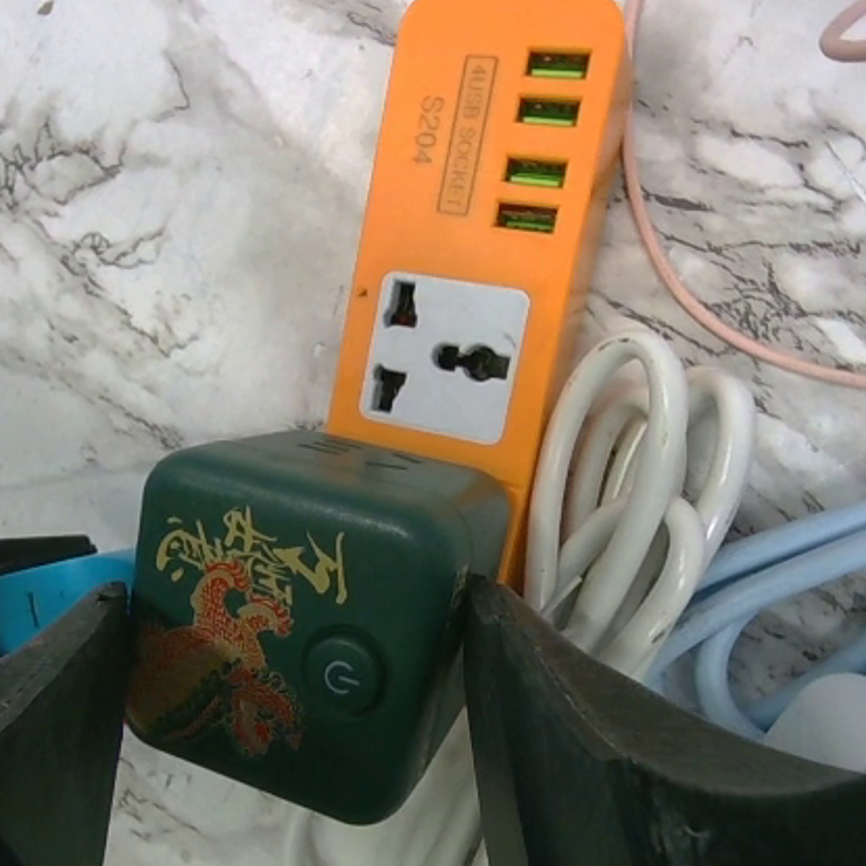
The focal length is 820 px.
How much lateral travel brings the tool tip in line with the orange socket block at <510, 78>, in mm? Measured sideways from the fingers, the position of the orange socket block at <510, 78> is 39 mm to the right.
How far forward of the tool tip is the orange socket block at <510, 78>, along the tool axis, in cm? Counting only the direction the gripper points, the orange socket block at <510, 78> is ahead of the jaw tips by 9.0 cm.
